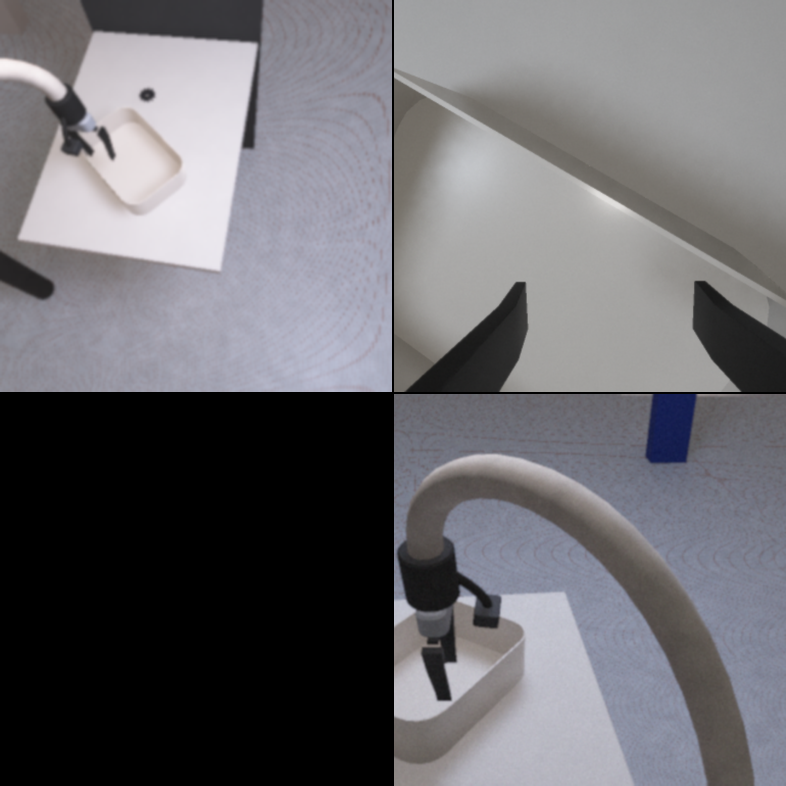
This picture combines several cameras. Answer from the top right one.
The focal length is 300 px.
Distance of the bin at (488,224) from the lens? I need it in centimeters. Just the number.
21.2
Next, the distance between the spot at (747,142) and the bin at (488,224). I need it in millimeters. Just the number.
175
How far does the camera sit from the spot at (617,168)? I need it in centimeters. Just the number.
19.7
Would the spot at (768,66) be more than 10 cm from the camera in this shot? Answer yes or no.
yes
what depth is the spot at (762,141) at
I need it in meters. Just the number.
0.182
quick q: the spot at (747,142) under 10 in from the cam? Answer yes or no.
yes
